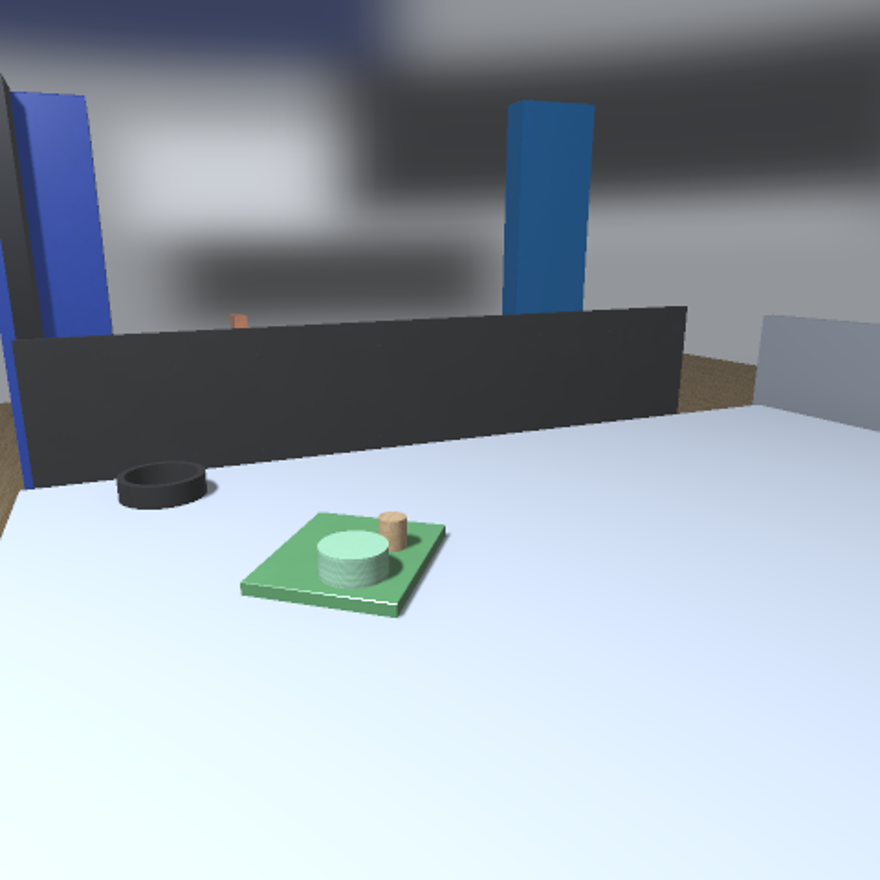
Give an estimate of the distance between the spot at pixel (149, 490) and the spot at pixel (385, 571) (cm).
29.9 centimetres
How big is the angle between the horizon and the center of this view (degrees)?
15 deg
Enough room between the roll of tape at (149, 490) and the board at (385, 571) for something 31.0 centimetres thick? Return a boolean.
false
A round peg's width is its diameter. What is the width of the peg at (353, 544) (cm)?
5.4 centimetres
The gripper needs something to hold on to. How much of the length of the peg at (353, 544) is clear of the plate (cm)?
2.3 centimetres
